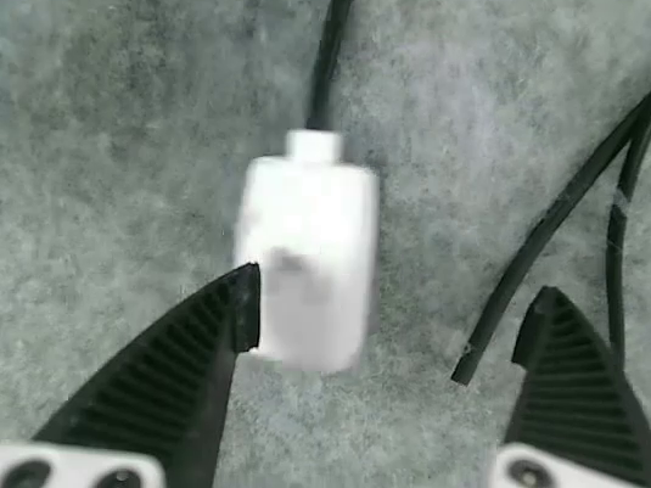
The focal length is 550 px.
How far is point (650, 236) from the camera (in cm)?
16.3
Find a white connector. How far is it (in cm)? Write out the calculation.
Position in the image: (308, 211)
Edge pixels: (295, 367), (314, 130)
Size in the image = √((314 − 295)² + (367 − 130)²) = 238 px
True size ≈ 6.5 cm
Depth = focal length × true size / size in the image = 550 × 6.5 / 238 = 15.0 cm
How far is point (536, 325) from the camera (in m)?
0.11
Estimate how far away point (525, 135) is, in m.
0.15
